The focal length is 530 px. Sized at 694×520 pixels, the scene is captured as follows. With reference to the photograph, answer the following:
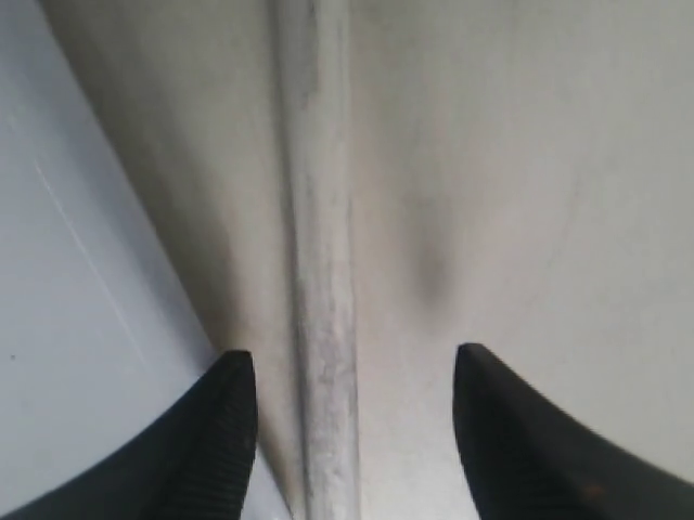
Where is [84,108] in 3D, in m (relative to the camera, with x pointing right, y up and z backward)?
(-0.055, 0.027, -0.114)

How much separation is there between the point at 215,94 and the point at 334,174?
3.1cm

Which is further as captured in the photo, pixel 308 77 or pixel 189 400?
pixel 308 77

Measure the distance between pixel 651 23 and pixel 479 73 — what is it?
0.126ft

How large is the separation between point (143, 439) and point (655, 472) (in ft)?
0.236

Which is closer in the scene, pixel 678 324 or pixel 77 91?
pixel 77 91

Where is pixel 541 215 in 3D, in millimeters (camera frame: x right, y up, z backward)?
(47, 6, -127)

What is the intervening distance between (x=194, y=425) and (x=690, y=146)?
4.82 inches

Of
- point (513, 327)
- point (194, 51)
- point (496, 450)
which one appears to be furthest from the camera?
point (513, 327)

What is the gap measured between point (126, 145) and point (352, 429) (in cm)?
8.4

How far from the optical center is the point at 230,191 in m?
0.121

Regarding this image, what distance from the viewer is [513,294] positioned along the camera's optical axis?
0.133 metres

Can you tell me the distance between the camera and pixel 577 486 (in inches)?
2.60

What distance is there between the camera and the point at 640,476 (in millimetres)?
68

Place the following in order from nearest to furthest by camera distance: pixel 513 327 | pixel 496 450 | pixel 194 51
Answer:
pixel 496 450
pixel 194 51
pixel 513 327

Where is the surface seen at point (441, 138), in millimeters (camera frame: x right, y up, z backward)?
(22, 23, -121)

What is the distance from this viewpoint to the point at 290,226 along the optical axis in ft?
0.407

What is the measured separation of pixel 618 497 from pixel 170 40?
0.360 feet

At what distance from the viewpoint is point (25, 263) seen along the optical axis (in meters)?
0.122

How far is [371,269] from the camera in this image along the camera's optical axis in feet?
0.421

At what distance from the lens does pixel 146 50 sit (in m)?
0.112

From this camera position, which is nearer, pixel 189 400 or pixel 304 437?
pixel 189 400

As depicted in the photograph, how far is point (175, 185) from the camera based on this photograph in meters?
0.120
